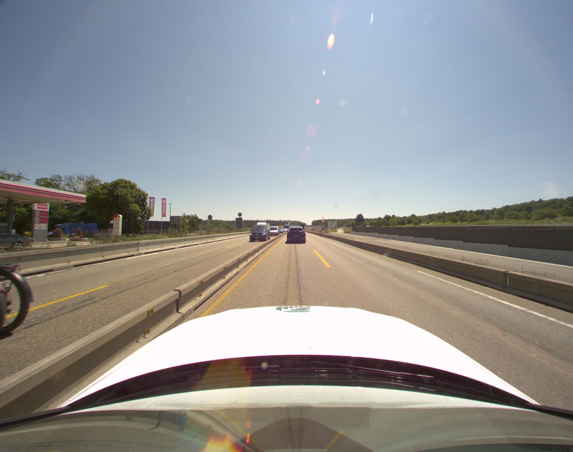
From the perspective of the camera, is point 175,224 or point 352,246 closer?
point 352,246

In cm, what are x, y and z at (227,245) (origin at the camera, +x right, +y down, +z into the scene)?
(-553, 182, 1874)

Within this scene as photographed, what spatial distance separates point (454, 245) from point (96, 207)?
240 feet

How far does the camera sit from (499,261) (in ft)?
89.1

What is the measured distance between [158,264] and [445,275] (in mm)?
11081

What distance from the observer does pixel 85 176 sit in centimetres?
5236

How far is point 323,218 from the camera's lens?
41312mm

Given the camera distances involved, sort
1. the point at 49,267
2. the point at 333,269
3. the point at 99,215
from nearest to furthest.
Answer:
the point at 49,267 → the point at 333,269 → the point at 99,215

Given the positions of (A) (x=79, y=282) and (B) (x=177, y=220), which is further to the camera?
(B) (x=177, y=220)

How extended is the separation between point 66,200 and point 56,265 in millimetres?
25855

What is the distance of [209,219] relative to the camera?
25.7m

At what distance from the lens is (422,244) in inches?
2119

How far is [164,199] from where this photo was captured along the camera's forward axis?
46.4m

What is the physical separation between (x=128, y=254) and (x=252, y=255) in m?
7.06

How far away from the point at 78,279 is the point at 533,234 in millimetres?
51123

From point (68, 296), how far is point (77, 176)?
68.2 metres

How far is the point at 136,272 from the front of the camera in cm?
775

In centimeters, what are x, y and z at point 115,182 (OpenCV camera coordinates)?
(-3145, -748, 3854)

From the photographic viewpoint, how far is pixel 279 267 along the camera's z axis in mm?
8054

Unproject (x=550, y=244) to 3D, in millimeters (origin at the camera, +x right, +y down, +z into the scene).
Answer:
(37873, 2877, 31224)

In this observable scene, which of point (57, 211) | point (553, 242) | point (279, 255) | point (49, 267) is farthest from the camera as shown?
point (57, 211)

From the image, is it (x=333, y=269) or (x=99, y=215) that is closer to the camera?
(x=333, y=269)

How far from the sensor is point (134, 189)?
4104 centimetres
